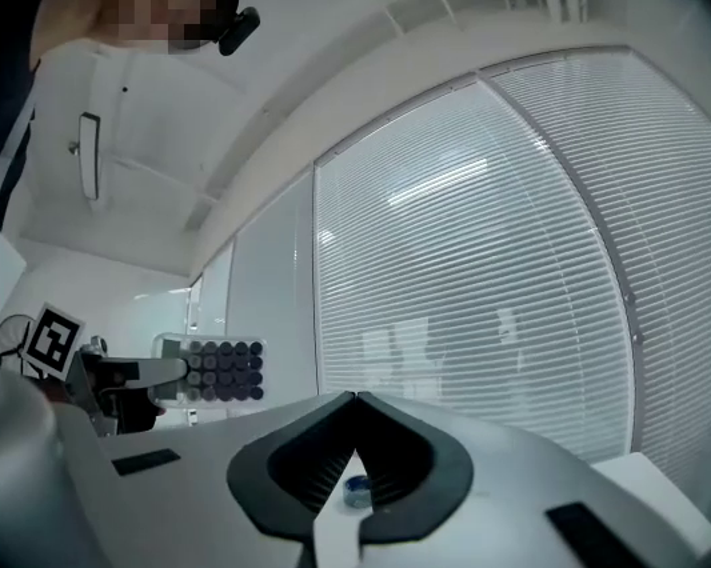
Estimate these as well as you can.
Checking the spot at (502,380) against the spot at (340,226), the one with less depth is the spot at (502,380).
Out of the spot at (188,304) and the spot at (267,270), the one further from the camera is the spot at (188,304).
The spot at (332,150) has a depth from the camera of one hundred three centimetres.
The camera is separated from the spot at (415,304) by sixty centimetres.
